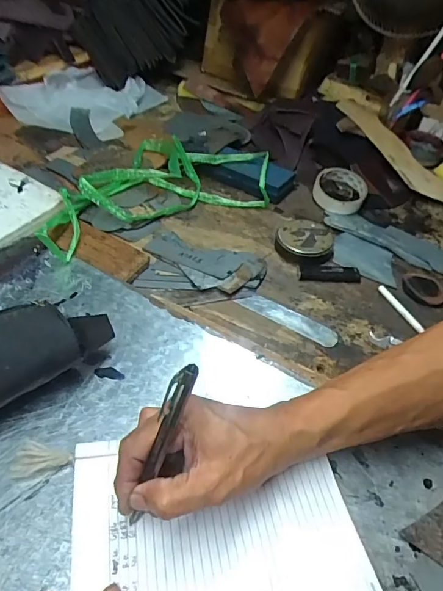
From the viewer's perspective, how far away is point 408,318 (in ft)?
1.660

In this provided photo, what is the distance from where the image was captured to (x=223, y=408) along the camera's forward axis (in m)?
0.303

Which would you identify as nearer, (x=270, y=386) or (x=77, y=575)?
(x=77, y=575)

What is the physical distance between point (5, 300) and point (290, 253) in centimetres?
34.2

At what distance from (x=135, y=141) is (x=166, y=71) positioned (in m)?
0.274

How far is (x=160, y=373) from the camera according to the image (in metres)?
0.403

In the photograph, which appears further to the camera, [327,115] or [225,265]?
[327,115]

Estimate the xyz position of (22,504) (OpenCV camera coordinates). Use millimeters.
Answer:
(-147, 154, 314)

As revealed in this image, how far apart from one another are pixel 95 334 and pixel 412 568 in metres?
0.312

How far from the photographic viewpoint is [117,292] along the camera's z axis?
471mm

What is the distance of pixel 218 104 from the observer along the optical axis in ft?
3.043

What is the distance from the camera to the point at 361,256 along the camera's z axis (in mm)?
587

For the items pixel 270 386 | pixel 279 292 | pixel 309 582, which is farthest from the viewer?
pixel 279 292

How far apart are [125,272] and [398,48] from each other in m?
0.917

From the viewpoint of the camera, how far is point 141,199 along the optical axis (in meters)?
0.632

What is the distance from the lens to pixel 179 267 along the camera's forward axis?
0.542 metres

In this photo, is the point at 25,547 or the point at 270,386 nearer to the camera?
the point at 25,547

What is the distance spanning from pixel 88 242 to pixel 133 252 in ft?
0.193

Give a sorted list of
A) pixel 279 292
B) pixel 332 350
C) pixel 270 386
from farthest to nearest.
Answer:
1. pixel 279 292
2. pixel 332 350
3. pixel 270 386

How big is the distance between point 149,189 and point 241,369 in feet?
1.169

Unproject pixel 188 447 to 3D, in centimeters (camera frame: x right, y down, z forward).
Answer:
(-2.2, 10.1, 28.3)

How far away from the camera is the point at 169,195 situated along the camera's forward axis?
657 millimetres

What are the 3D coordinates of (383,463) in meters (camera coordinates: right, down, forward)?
(0.134, 0.139, 0.351)
